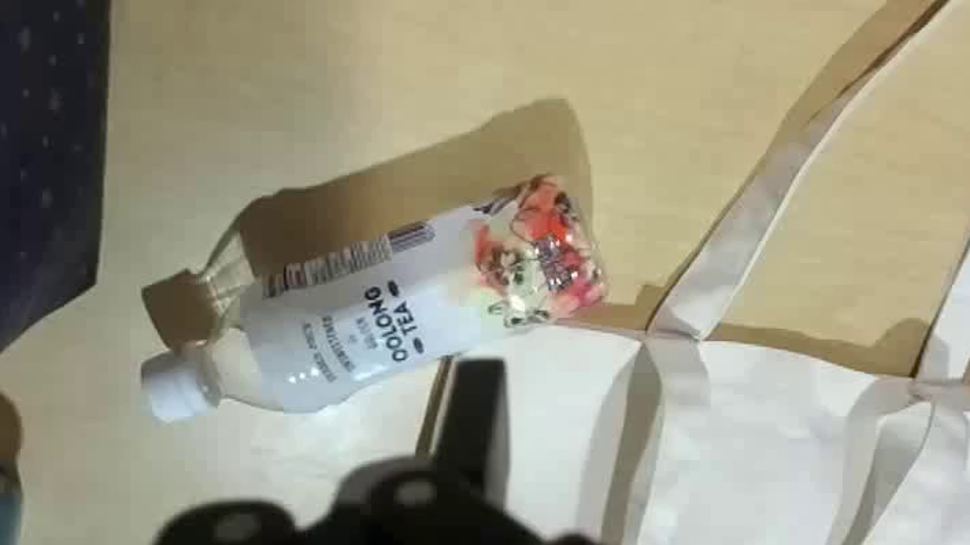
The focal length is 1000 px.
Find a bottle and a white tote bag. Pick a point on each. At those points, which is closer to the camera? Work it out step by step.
Bottle: pixel (477, 273), depth: about 44.3 cm
White tote bag: pixel (788, 478), depth: about 57.8 cm
Depths: 44.3 < 57.8
Closer to the camera: bottle
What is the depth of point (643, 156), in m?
0.499
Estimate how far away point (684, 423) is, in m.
0.548
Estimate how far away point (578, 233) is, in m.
0.460
